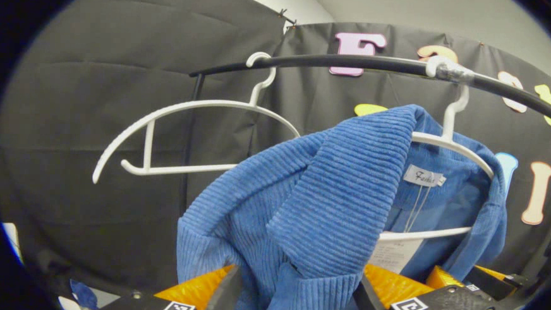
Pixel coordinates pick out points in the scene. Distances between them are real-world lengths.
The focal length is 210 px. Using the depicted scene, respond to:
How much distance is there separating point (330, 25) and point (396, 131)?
49.78 inches

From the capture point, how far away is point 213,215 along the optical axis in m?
0.134

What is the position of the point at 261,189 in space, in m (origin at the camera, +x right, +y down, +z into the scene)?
(-0.010, 0.027, 0.136)

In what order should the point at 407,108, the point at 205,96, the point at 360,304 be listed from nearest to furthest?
the point at 360,304
the point at 407,108
the point at 205,96

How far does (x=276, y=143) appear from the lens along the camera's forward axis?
109.1 centimetres

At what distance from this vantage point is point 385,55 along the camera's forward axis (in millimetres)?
808

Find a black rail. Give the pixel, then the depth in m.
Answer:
(344,62), 0.206 m

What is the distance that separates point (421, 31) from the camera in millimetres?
675

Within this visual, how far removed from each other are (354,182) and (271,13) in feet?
4.814

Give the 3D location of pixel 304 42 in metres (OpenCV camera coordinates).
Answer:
(0.164, -0.787, 1.052)

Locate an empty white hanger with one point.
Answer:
(186, 115)

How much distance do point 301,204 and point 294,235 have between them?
0.024m

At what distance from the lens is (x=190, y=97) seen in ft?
2.855

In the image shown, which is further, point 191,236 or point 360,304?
point 191,236

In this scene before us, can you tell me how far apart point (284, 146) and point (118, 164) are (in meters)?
0.889

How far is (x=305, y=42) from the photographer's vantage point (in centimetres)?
104.9

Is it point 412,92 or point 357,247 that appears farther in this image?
point 412,92

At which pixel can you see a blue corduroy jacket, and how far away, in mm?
(323, 197), 114 mm

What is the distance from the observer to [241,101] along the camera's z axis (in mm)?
1064

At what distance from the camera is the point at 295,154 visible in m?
0.134
